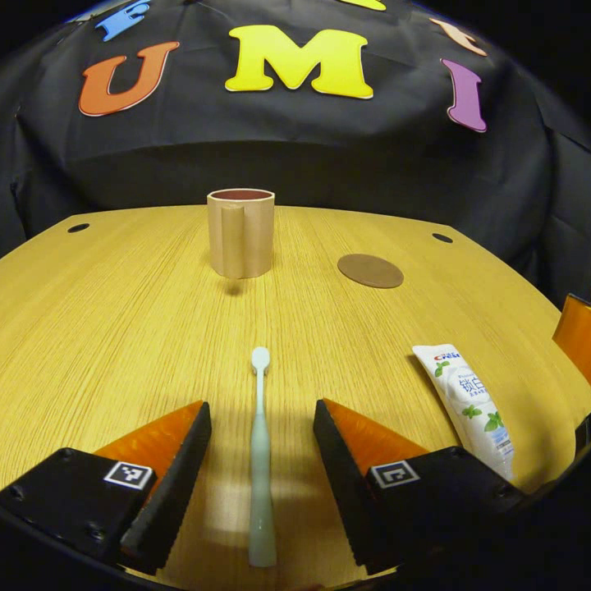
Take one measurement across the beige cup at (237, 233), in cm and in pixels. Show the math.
Physical size ≈ 6.8 cm
Edge pixels: (208, 233), (272, 233)
Apparent size = 272 - 208 = 64 px
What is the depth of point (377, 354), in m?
0.20
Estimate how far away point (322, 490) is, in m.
0.11
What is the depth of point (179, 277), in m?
0.28
